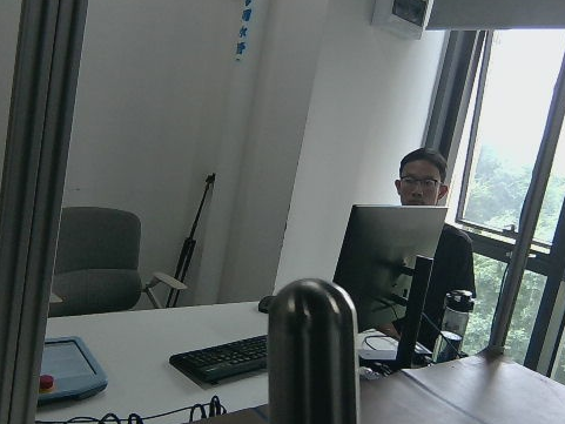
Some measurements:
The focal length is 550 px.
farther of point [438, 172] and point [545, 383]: Point [438, 172]
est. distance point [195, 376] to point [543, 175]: 97 cm
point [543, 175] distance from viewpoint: 136 cm
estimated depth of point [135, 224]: 235 cm
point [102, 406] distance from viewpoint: 103 cm
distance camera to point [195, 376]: 122 cm
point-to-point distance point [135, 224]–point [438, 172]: 128 cm
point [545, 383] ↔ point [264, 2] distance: 206 cm
